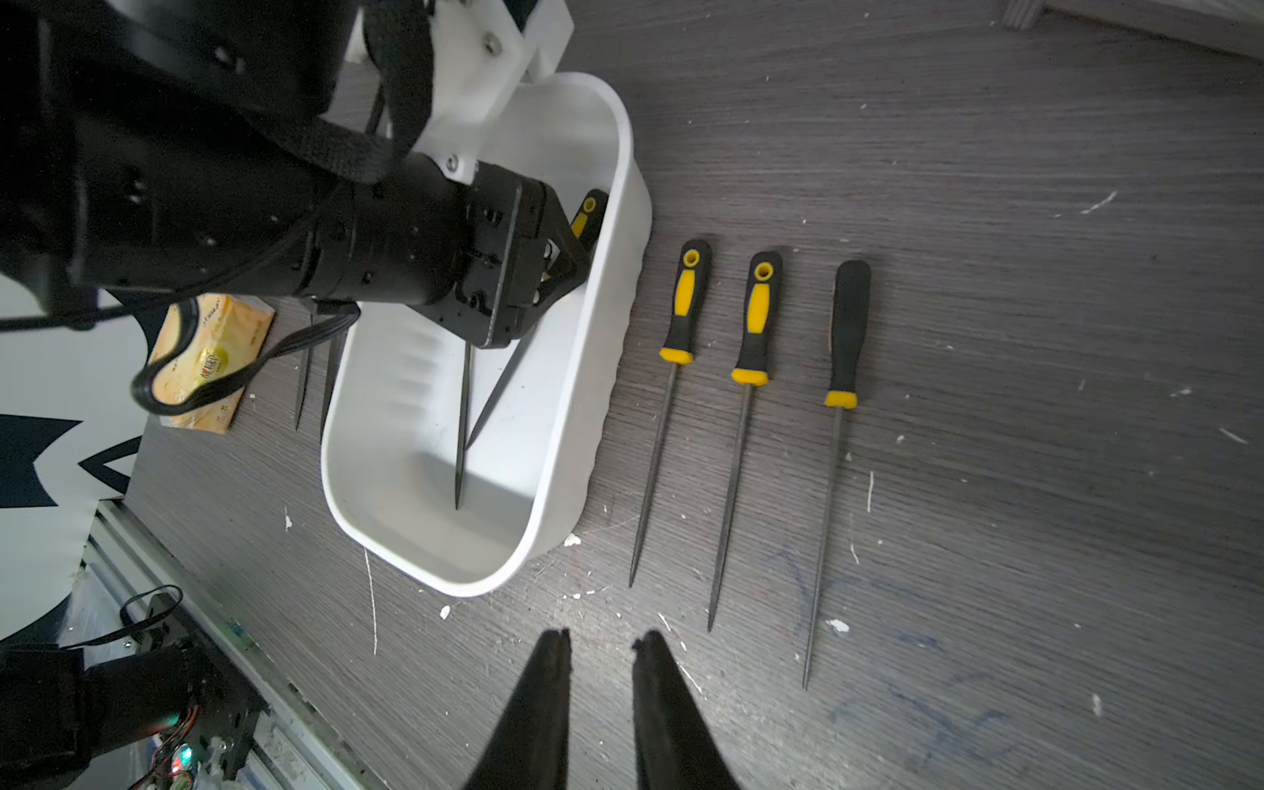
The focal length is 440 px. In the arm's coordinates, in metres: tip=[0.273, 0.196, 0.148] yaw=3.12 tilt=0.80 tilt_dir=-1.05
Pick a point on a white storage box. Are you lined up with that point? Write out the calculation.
White storage box: pixel (563, 133)
Where the gripper would land if lowered vertically: (742, 565)
Gap right in the picture ≈ -0.079 m
Gap up in the picture ≈ 0.216 m
Picture right, in the arm's axes = (cos(yaw), sin(yaw)) = (cos(3.12), sin(3.12)) = (-1.000, 0.022)
Picture up, in the arm's axes = (-sin(yaw), cos(yaw)) = (-0.022, -1.000)
Move = gap right · picture right + gap up · picture up = -0.079 · (-1.000, 0.022) + 0.216 · (-0.022, -1.000) = (0.074, -0.218) m
New position = tip + move = (0.273, 0.196) + (0.074, -0.218) = (0.347, -0.022) m
Distance to move = √(0.074² + (-0.218)²) = 0.230 m
Lined up (within 0.02 m)? 0.230 ≥ 0.02, so no
